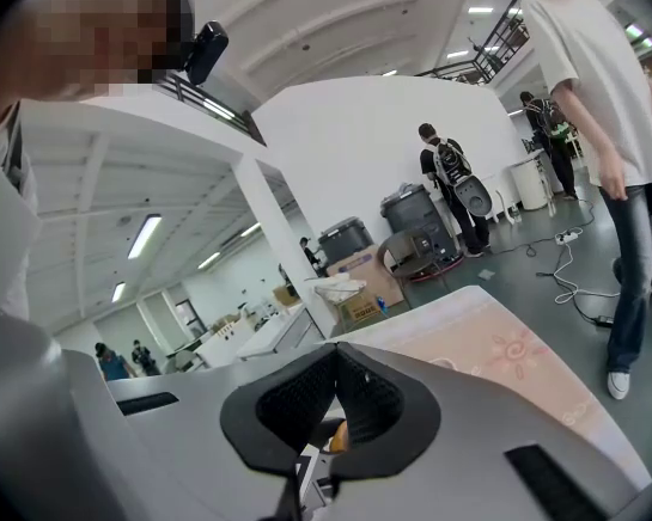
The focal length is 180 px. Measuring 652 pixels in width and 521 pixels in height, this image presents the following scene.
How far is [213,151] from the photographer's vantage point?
140.8cm

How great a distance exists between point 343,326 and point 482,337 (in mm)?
1702

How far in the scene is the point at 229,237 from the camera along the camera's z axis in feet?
15.394

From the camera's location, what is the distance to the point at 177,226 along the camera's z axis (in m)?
2.712

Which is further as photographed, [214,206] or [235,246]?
[235,246]

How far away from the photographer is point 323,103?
218.0 centimetres

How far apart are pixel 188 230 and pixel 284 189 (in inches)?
85.52

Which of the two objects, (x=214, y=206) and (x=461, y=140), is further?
(x=214, y=206)

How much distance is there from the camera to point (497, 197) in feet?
6.329

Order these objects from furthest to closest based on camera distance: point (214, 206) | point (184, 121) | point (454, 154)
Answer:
1. point (214, 206)
2. point (454, 154)
3. point (184, 121)

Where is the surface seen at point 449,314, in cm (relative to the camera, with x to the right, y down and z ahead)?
(30.9, 13.9, 39.1)

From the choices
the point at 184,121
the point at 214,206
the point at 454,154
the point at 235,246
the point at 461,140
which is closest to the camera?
the point at 184,121

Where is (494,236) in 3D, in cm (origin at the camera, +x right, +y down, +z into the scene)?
(217.1, -30.9, 179.0)

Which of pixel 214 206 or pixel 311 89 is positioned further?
pixel 214 206

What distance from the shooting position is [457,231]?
2.204 meters

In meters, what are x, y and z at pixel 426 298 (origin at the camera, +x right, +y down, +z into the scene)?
(0.948, 0.361, 1.555)

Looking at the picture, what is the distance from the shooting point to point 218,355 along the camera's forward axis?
303.0 cm

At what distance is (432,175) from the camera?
1708mm

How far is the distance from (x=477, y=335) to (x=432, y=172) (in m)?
1.997

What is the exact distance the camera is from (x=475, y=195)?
4.780 feet

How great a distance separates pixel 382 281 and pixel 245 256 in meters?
4.583

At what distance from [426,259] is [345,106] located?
242.5cm

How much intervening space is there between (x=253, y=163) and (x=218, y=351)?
340.5 centimetres
